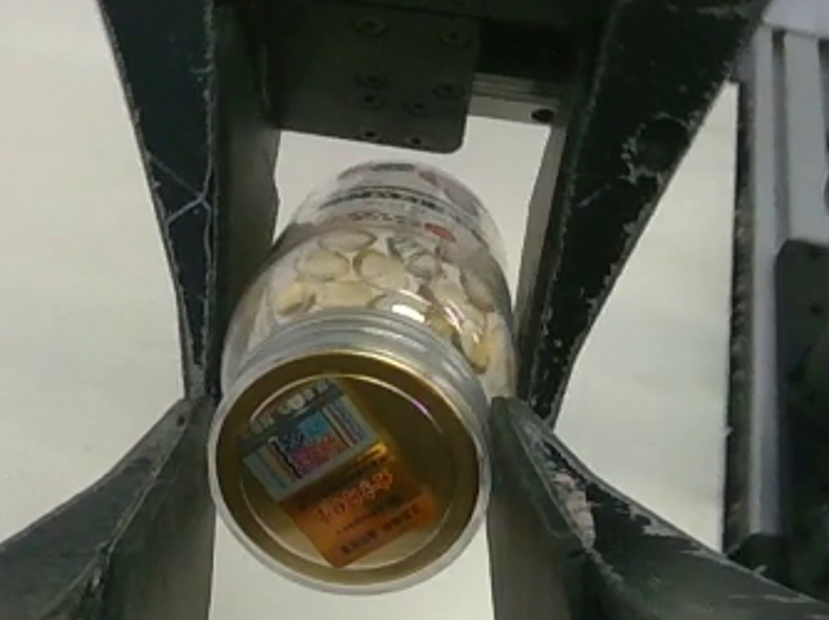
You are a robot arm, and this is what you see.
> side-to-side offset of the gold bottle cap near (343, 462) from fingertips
0.1 cm to the left
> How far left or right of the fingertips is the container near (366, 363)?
0.2 cm to the right
